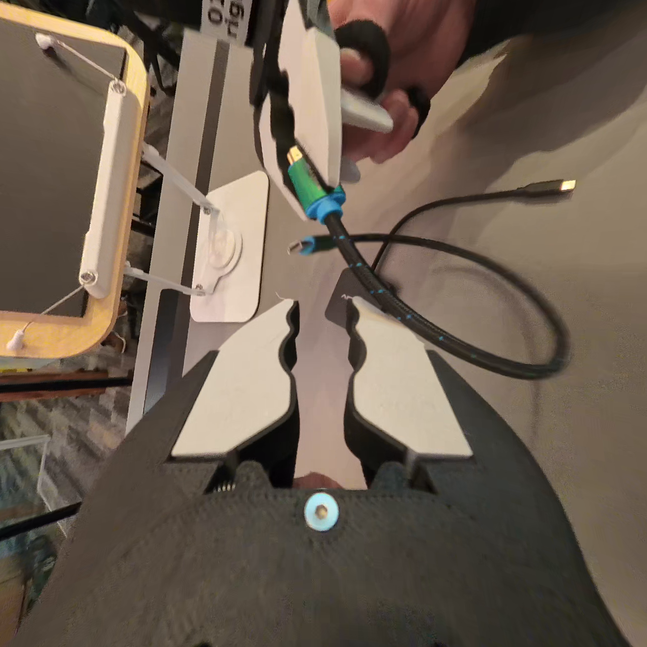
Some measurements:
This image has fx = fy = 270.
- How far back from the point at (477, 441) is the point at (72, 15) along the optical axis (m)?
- approx. 1.869 metres
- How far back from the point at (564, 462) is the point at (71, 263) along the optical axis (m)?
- approx. 0.069 metres
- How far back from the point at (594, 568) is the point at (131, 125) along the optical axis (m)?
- approx. 0.101 metres
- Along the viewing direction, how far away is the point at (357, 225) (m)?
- approx. 0.302 metres
